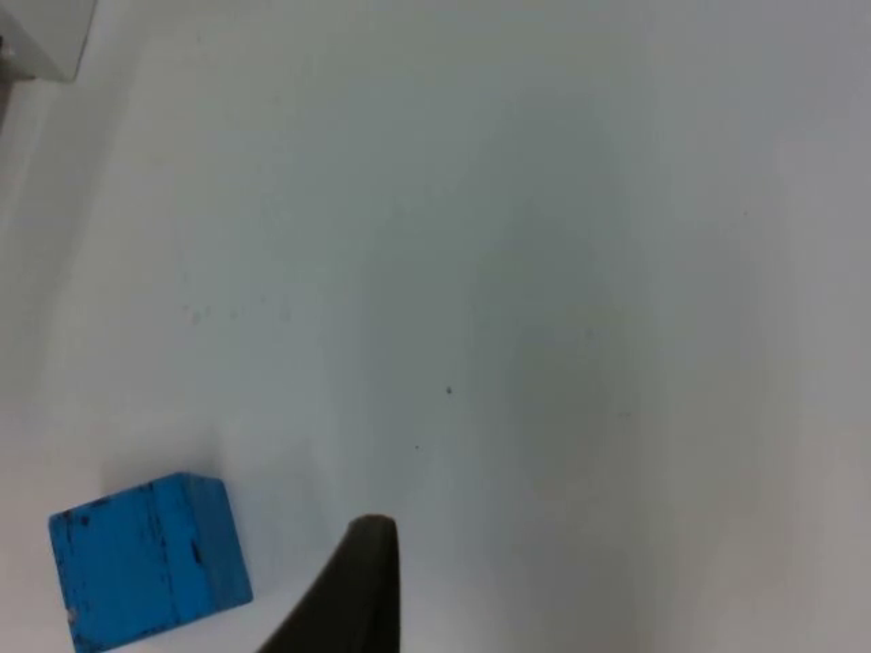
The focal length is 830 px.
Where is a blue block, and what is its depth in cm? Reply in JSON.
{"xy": [150, 554], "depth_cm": 28.5}
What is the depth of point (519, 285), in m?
0.352
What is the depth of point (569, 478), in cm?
33.1
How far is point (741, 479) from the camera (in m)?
0.328
